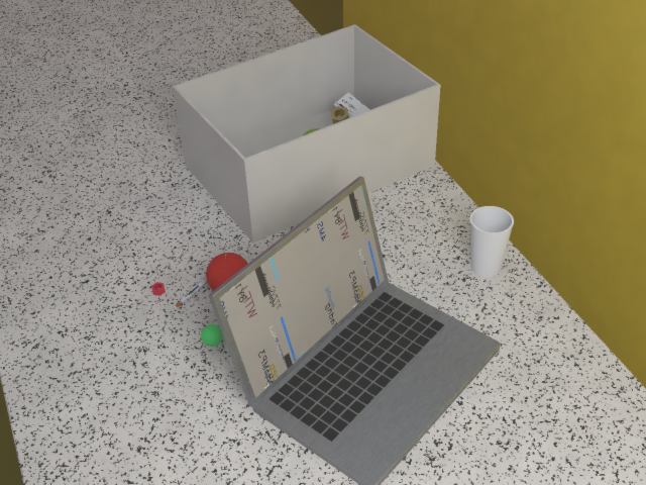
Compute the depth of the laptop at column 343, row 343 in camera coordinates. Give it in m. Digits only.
1.28
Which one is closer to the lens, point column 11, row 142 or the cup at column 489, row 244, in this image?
cup at column 489, row 244
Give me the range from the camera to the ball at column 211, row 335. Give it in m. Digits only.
1.28
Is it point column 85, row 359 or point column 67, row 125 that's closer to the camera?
point column 85, row 359
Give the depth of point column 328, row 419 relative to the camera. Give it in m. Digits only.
1.18
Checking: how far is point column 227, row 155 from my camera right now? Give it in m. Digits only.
1.41
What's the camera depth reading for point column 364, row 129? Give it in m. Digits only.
1.46
